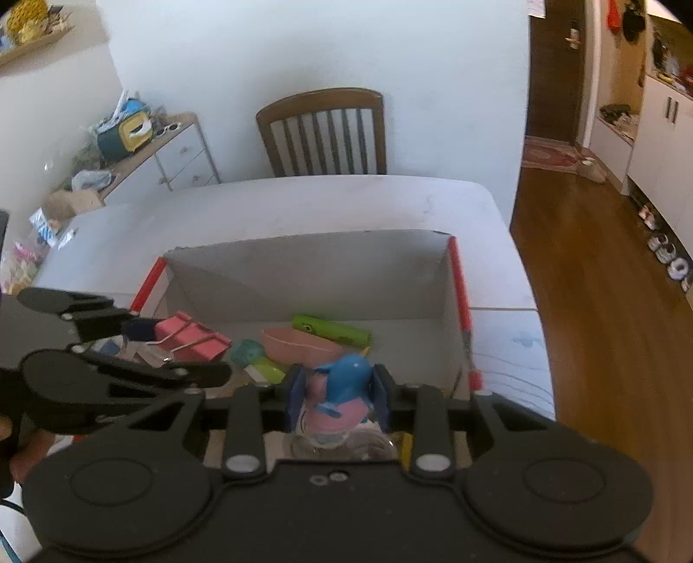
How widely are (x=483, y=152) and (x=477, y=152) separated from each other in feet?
0.068

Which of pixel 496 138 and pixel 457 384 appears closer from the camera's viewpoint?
pixel 457 384

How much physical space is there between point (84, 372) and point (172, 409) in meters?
0.078

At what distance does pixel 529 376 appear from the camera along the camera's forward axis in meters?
0.258

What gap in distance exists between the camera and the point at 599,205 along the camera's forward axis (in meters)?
1.567

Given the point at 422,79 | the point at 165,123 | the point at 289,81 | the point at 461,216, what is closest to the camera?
the point at 461,216

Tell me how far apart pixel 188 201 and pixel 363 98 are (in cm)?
70.7

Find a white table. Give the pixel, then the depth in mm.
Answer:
(302, 203), 502 mm

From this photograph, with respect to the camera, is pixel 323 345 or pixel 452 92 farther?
pixel 452 92

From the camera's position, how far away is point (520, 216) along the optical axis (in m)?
1.583

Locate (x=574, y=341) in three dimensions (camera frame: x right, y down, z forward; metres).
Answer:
(0.956, 0.177, 1.046)

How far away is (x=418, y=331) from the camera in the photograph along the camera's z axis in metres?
0.311

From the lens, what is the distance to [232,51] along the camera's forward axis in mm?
870

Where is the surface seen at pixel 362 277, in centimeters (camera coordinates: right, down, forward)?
(2.1, -1.8, 29.1)

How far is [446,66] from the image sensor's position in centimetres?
82.5

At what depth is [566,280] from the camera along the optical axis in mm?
1243

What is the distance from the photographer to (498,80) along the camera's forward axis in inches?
31.96

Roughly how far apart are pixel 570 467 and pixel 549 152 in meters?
2.810

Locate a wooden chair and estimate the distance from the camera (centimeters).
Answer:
[325,129], 108.2 centimeters
